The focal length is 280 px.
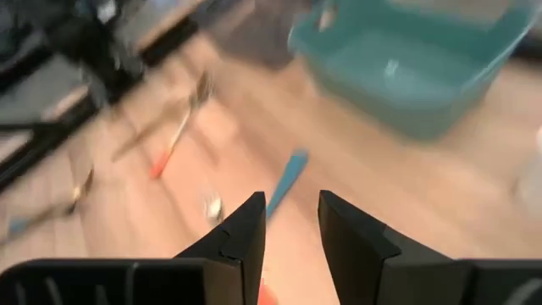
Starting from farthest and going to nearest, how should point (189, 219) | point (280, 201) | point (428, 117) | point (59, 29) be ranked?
point (59, 29), point (189, 219), point (280, 201), point (428, 117)

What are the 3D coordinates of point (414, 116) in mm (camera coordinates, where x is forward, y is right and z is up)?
(236, 126, 32)

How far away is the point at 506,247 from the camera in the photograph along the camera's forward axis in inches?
8.33

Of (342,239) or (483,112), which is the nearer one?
(342,239)

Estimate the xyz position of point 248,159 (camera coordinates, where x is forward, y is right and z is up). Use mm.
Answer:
(352, -26, -8)

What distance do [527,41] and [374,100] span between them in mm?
181

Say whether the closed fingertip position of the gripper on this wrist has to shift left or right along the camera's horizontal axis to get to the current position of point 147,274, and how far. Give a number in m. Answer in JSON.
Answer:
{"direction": "left", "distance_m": 0.026}

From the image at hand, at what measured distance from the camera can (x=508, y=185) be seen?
0.23 m

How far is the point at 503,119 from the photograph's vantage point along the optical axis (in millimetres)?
263

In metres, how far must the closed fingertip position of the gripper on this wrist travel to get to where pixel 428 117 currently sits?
0.18

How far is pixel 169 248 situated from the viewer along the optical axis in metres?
0.32

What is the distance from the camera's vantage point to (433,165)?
0.27 meters

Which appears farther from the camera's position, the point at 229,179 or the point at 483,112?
the point at 229,179

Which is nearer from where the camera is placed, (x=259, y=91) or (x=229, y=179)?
(x=229, y=179)

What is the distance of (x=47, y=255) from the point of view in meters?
0.39

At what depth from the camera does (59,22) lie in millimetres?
454

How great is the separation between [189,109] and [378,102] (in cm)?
31.1

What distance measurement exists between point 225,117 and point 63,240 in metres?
0.30

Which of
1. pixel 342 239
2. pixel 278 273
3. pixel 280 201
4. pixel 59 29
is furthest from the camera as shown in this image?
pixel 59 29

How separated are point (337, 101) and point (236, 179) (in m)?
0.16

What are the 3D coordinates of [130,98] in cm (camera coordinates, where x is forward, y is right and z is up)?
(54.2, -27.4, 10.9)

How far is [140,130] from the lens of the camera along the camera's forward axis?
476 mm

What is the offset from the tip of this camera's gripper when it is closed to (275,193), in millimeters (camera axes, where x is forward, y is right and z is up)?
(202, -3, -27)

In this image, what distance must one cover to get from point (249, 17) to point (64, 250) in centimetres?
49.6

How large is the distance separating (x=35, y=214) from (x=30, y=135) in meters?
0.21

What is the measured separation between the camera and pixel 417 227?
0.24 metres

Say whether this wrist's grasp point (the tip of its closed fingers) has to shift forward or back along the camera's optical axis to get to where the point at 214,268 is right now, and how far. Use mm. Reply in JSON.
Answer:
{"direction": "back", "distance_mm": 70}
